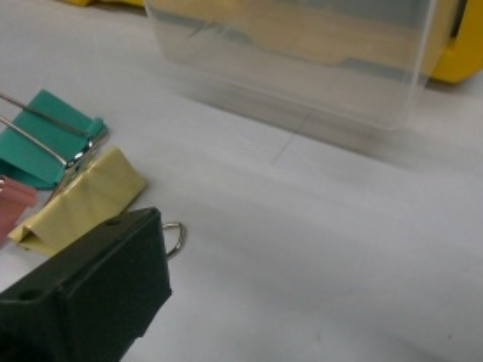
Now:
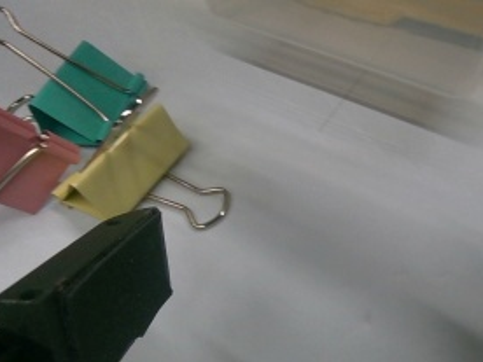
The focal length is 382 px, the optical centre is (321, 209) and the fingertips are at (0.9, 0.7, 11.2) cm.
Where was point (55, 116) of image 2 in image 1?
[12, 161]
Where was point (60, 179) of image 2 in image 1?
[16, 222]
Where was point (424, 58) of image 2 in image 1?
[368, 94]
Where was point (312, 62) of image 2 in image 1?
[264, 101]
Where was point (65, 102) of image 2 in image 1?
[23, 148]
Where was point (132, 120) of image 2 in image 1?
[87, 162]
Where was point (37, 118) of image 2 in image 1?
out of view
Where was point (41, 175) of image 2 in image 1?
out of view
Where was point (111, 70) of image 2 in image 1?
[69, 116]
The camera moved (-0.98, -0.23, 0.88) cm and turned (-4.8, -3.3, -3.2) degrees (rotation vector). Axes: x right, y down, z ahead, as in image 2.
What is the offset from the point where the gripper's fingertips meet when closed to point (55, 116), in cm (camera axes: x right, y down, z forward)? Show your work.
In image 1: (12, 161)
Lens distortion: small
Corrected for the turn = (12, 161) rotated by (4.8, 3.3, 3.2) degrees = (46, 115)
Parallax in x = 46 - 55 = -9 px, too small to triangulate
Estimated depth ≈ 13.6 cm
Right of the camera ≈ -9.6 cm
Down from the camera ≈ -3.4 cm
From the fingertips = (right, down, depth) - fingertips = (-9.6, -3.4, 13.6) - (0.9, 0.7, 11.2) = (-10.5, -4.1, 2.4) cm
Would the fingertips close on that exact spot? no
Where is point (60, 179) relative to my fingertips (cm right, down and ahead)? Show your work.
In image 1: (16, 222)
Lens distortion: small
Corrected for the turn = (16, 222) rotated by (4.8, 3.3, 3.2) degrees = (50, 174)
Parallax in x = 50 - 60 = -10 px
Pixels from centre = 50 - 321 = -271 px
Depth = (focal length * move right - pixels from centre * move ahead) / parallax = (382 * (-0.98) - (-271) * 0.88) / (-10) = (-374.36 - (-238.48)) / (-10) = -135.88 / (-10) = 13.6 cm
Right of the camera = (x - centre x) * depth / focal length = (60 - 321) * 13.6 / 382 = -9.3 cm
Down from the camera = (y - centre y) * depth / focal length = (179 - 209) * 13.6 / 382 = -1.1 cm
From the fingertips = (right, down, depth) - fingertips = (-9.3, -1.1, 13.6) - (0.9, 0.7, 11.2) = (-10.2, -1.8, 2.4) cm
Would the fingertips close on that exact spot? no
